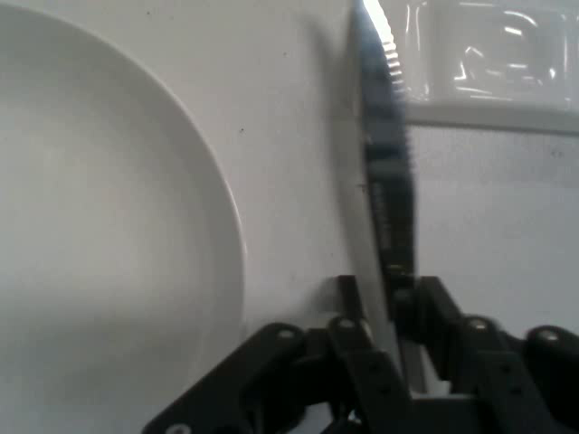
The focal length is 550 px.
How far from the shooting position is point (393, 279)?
17.6cm

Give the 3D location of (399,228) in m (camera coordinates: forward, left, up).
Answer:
(0.179, -0.036, -0.004)

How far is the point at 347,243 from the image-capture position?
0.202 meters

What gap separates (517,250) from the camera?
20.8cm

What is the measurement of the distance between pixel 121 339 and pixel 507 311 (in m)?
0.141

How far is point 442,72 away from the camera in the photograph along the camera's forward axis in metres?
0.205

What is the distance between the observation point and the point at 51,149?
0.192m

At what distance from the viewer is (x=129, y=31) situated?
198mm

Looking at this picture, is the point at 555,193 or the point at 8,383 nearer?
the point at 8,383

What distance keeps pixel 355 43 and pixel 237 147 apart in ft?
0.187

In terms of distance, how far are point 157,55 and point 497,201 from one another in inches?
5.37

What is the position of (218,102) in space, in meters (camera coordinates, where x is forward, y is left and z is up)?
(0.200, 0.026, 0.042)

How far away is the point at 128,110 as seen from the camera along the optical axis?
19.4 centimetres

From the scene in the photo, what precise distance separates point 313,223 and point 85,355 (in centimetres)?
9.2

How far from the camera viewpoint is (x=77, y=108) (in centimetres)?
19.3
